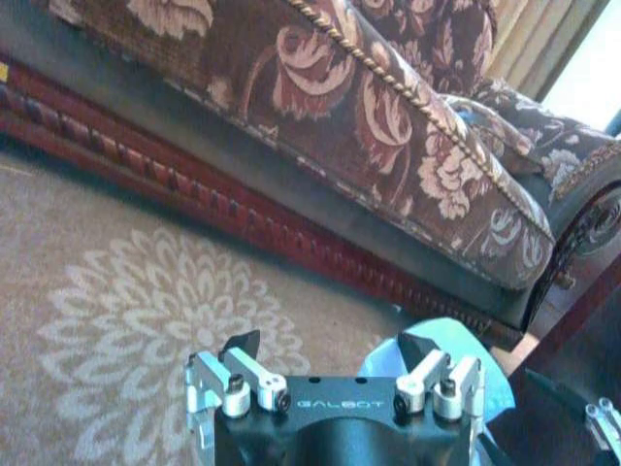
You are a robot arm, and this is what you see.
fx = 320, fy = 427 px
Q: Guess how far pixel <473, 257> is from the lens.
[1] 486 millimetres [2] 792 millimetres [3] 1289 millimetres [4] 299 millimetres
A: [2] 792 millimetres
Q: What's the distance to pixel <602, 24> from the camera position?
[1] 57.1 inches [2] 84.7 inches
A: [2] 84.7 inches
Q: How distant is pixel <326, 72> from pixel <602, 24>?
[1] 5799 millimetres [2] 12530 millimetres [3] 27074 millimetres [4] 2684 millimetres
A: [4] 2684 millimetres
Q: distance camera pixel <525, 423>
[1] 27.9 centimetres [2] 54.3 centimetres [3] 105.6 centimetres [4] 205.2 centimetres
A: [2] 54.3 centimetres
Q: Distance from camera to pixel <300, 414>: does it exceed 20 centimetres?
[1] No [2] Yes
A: [1] No
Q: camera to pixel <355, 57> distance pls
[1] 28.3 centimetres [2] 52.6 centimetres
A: [2] 52.6 centimetres
